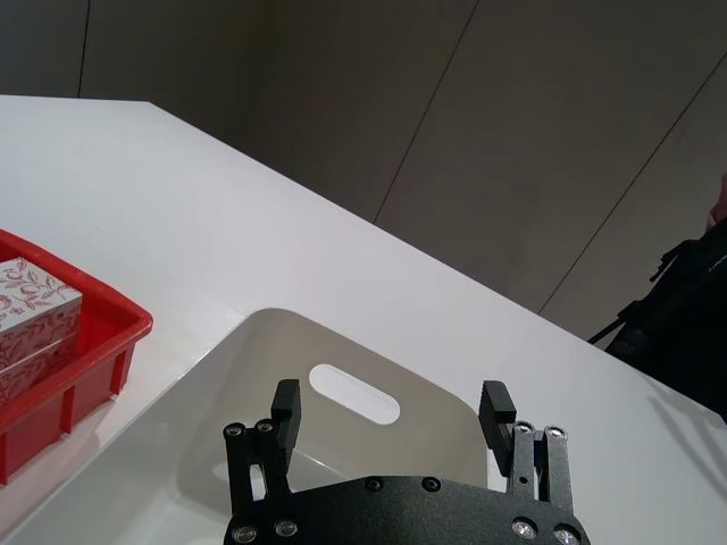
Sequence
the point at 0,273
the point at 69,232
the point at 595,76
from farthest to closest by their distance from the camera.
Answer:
1. the point at 595,76
2. the point at 69,232
3. the point at 0,273

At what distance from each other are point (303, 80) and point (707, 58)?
2748 mm

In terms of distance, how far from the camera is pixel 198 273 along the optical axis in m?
0.612

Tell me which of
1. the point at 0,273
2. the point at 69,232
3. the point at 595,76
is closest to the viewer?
the point at 0,273

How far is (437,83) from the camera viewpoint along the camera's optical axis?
129.34 inches

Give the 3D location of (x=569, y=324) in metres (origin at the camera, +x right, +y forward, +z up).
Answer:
(1.754, 3.824, -0.424)

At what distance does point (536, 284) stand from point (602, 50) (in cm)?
179.0

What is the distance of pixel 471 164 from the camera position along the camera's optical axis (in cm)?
347.6

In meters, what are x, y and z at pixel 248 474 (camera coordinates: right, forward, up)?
(-0.035, 0.133, -0.060)

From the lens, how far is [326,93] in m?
3.590

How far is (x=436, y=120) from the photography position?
341.5 centimetres

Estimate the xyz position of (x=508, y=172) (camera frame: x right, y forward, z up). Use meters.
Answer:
(1.092, 3.411, 0.789)

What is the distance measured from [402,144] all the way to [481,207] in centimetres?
80.9

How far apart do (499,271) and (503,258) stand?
0.444 feet

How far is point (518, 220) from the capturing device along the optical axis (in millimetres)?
3561

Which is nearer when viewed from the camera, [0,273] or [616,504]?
[0,273]

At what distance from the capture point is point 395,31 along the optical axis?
320.6cm

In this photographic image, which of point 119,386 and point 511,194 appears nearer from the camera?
point 119,386

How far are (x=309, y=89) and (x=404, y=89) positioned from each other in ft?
2.612

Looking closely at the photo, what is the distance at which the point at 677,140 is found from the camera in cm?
294.2

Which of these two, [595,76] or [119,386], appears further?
[595,76]

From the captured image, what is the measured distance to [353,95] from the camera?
11.596ft

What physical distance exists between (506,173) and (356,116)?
4.176ft
